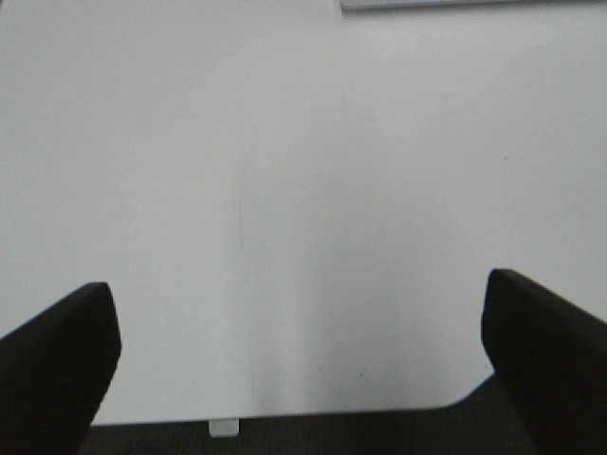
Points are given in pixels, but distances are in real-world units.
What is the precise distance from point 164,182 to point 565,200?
0.324 m

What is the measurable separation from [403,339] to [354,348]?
0.115 feet

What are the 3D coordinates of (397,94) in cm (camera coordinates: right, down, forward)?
(8.7, -10.3, 42.8)

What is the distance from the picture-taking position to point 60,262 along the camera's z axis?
14.34 inches

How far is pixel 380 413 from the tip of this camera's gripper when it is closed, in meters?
0.222

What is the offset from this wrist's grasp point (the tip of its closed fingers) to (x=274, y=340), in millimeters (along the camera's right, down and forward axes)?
(-19, 63, 209)

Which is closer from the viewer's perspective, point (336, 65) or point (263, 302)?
point (263, 302)

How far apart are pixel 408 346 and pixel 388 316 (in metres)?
0.024

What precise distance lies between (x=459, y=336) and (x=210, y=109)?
28.2 centimetres

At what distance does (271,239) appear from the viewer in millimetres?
366

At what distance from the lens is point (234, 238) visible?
36.8 centimetres

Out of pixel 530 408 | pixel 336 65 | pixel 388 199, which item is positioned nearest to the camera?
pixel 530 408

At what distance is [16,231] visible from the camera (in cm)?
37.8

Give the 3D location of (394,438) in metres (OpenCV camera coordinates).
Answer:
(0.059, 0.149, 0.303)

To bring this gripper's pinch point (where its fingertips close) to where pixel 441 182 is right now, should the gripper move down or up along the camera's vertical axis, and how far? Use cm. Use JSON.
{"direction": "up", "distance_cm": 5.2}

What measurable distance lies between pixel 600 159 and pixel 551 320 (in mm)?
359

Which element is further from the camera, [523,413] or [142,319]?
[142,319]

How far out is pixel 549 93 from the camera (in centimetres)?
42.1

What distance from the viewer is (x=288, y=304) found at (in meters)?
0.341

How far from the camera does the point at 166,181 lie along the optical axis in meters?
0.394

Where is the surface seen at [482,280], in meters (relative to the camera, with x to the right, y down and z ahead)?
(0.132, 0.054, 0.345)

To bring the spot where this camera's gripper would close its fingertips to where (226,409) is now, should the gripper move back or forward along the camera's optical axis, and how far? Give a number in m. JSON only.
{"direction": "forward", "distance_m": 0.190}

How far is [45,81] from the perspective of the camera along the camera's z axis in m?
0.452

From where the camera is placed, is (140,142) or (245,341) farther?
(140,142)

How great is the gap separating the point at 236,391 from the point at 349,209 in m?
0.158

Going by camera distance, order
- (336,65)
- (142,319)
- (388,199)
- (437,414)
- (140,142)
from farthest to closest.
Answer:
(336,65) > (140,142) > (388,199) > (142,319) > (437,414)

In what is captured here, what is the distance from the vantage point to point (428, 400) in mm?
309
